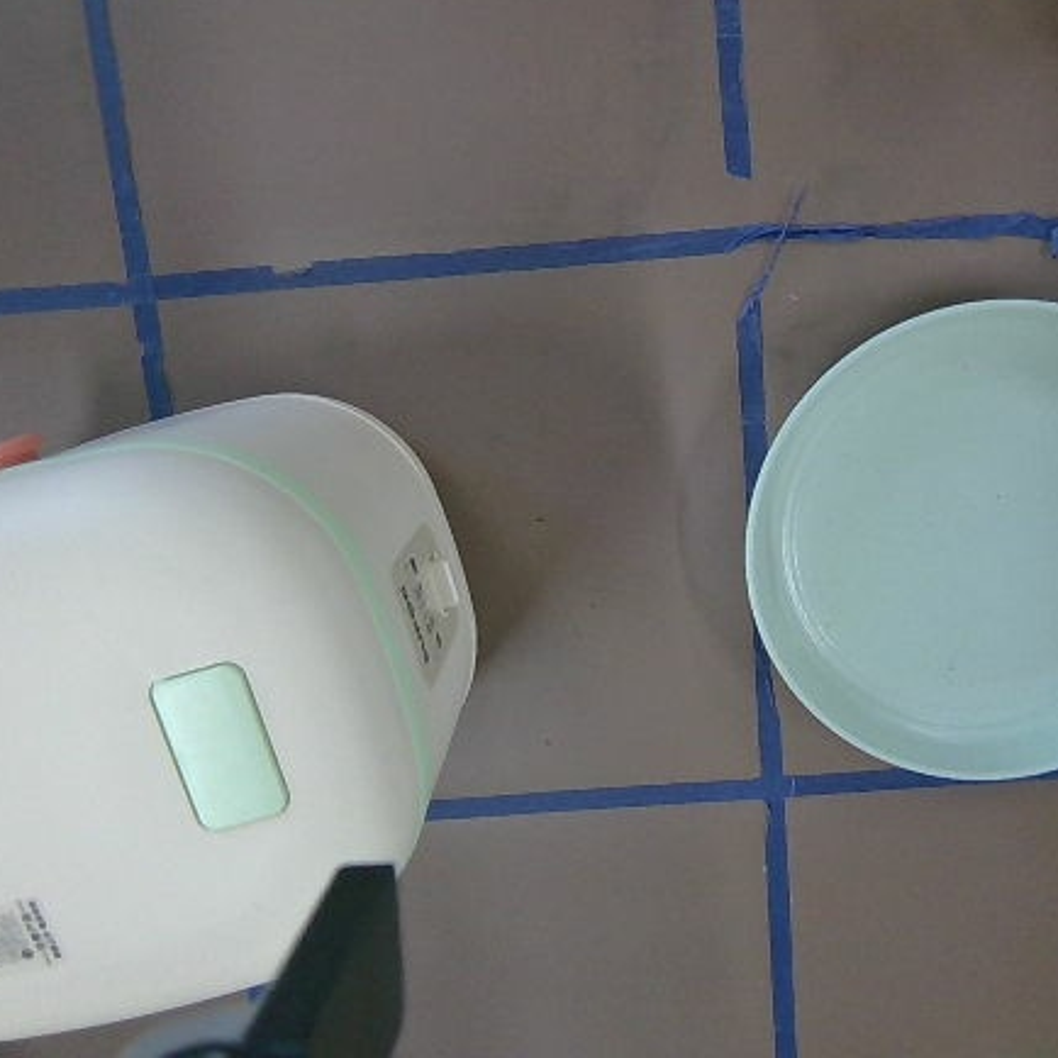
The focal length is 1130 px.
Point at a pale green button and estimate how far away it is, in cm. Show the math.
Pixel: (210, 717)
Edge pixels: (193, 671), (247, 823)
Size in pixels = sqrt((247 - 193)^2 + (823 - 671)^2) = 161 px
Actual size ≈ 4.4 cm
Distance = focal length * actual size / size in pixels = 1130 * 4.4 / 161 = 30.9 cm
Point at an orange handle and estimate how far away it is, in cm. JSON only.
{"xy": [20, 449], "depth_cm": 33.0}
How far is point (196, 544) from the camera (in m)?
0.294
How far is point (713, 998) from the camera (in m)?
0.523
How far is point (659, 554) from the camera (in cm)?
47.9
